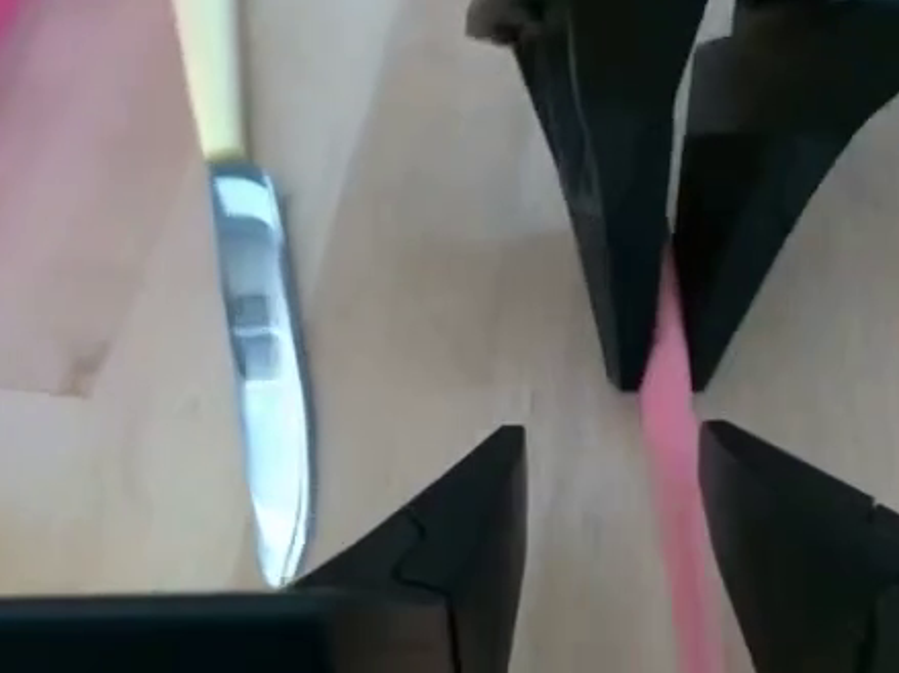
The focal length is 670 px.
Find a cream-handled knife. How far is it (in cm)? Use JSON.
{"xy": [257, 283], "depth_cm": 15.7}
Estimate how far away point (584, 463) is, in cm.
14.1
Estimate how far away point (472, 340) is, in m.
0.153
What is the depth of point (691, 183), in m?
0.142
